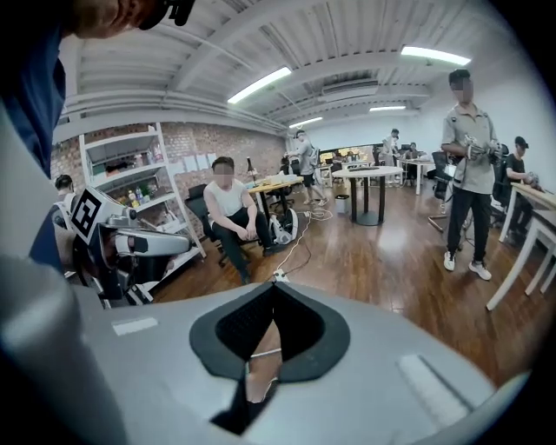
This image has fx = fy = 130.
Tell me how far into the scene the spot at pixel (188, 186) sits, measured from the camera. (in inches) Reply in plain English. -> From the viewpoint of this photo, the spot at pixel (188, 186) is 83.0 inches away.
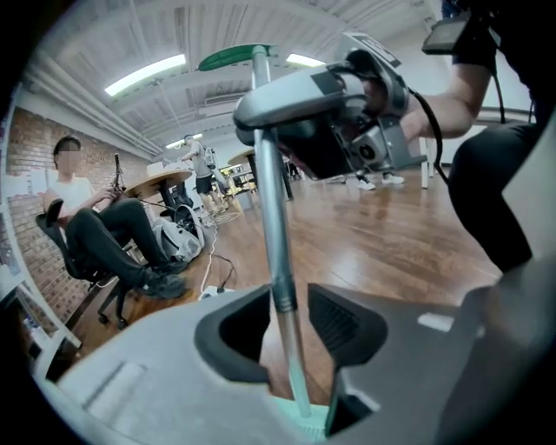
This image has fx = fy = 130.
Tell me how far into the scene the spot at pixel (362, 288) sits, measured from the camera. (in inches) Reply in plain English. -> From the viewpoint of this photo, the spot at pixel (362, 288) is 13.2 inches away.
